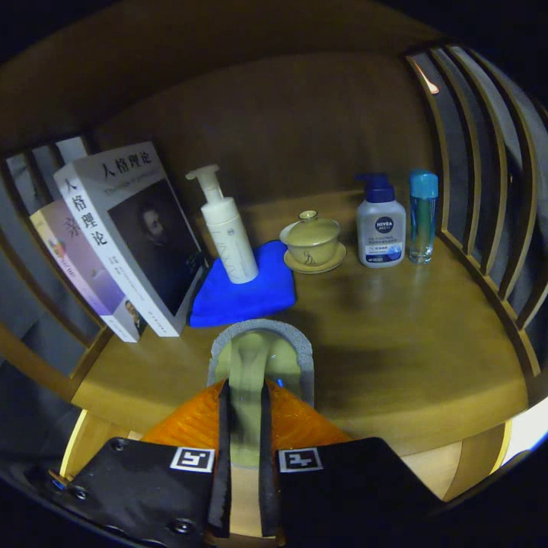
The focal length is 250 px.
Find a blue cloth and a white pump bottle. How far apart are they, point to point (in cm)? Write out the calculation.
Blue cloth: pixel (230, 303), depth ~ 29.9 cm
White pump bottle: pixel (223, 219), depth ~ 28.2 cm
Difference across the image ~ 11.3 cm
Depth difference = 29.9 - 28.2 = 1.7 cm
Distance = sqrt(difference across the image**2 + depth difference**2) = sqrt(11.3**2 + 1.7**2) = 11.4 cm
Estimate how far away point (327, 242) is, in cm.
28.8
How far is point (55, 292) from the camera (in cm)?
26.1
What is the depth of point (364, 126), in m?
0.248
